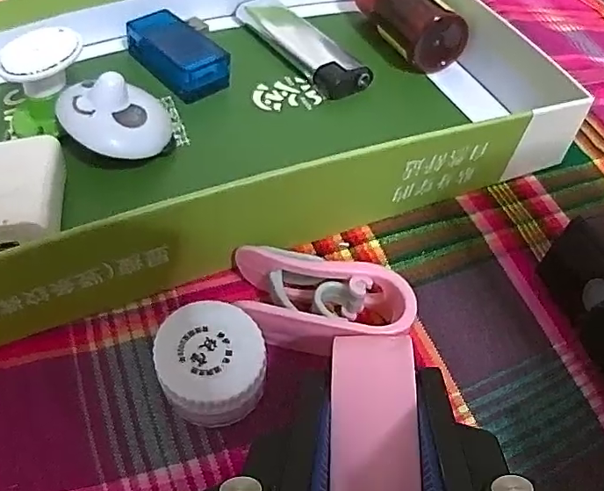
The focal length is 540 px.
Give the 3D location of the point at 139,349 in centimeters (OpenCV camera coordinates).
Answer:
(-4.4, 2.8, 13.9)

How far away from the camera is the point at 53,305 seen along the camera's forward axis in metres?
0.131

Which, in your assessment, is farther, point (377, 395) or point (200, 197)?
point (200, 197)

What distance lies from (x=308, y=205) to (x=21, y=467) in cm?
10.4

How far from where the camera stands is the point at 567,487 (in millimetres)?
121

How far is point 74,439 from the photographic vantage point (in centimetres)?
12.2

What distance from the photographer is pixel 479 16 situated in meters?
0.218

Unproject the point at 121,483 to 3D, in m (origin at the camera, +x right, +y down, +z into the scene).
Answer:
(-0.045, 0.057, 0.117)

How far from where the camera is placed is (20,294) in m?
0.123

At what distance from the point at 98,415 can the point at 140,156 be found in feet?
0.271

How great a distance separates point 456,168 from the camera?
0.169 metres

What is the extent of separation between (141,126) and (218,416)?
9.7cm

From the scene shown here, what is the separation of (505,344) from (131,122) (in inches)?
5.34

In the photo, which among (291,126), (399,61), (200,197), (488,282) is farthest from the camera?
(399,61)

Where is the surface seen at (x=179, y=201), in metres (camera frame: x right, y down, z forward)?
(-0.029, -0.010, 0.126)

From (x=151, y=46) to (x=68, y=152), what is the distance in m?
0.056

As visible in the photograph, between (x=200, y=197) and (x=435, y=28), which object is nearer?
(x=200, y=197)

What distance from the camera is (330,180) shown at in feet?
0.474

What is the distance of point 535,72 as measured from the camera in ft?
0.651

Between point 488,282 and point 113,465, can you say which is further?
point 488,282

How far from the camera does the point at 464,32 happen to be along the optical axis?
219 millimetres

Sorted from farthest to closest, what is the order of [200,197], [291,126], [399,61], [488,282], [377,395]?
[399,61]
[291,126]
[488,282]
[200,197]
[377,395]
